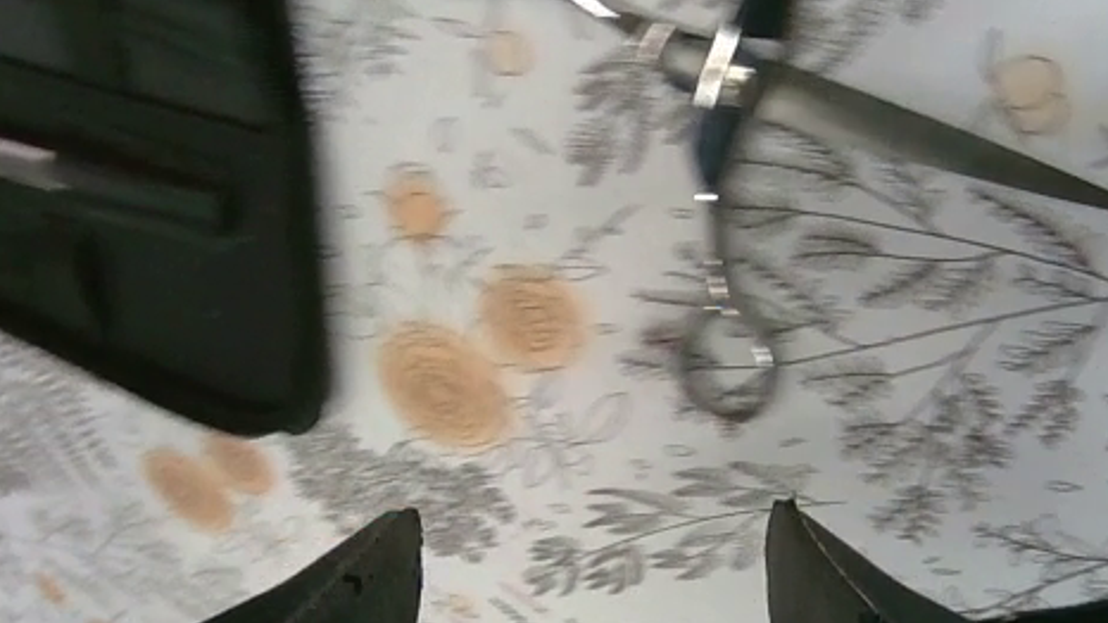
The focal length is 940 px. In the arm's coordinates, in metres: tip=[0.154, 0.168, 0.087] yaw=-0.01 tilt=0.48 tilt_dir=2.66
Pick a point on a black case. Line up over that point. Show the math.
Black case: pixel (103, 22)
Spot straight below the gripper: (741, 310)
Gap right in the image ≈ -0.158 m
Gap up in the image ≈ 0.045 m
Image right, in the arm's axes = (cos(yaw), sin(yaw)) = (cos(-0.01), sin(-0.01)) = (1.000, -0.010)
Image up, in the arm's axes = (-sin(yaw), cos(yaw)) = (0.010, 1.000)
Move = gap right × image right + gap up × image up = -0.158 × (1.000, -0.010) + 0.045 × (0.010, 1.000) = (-0.158, 0.047) m
New position = tip + move = (0.154, 0.168) + (-0.158, 0.047) = (-0.004, 0.215) m
Distance to move = √((-0.158)² + 0.047²) = 0.165 m
Lined up before moving (within 0.02 m)? 0.165 ≥ 0.02, so no
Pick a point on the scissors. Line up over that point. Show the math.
Scissors: pixel (735, 72)
Spot straight below the gripper: (741, 310)
Gap right in the image ≈ -0.005 m
Gap up in the image ≈ 0.050 m
Image right, in the arm's axes = (cos(yaw), sin(yaw)) = (cos(-0.01), sin(-0.01)) = (1.000, -0.010)
Image up, in the arm's axes = (-sin(yaw), cos(yaw)) = (0.010, 1.000)
Move = gap right × image right + gap up × image up = -0.005 × (1.000, -0.010) + 0.050 × (0.010, 1.000) = (-0.005, 0.050) m
New position = tip + move = (0.154, 0.168) + (-0.005, 0.050) = (0.149, 0.218) m
Distance to move = √((-0.005)² + 0.050²) = 0.050 m
Lined up before moving (within 0.02 m)? 0.050 ≥ 0.02, so no
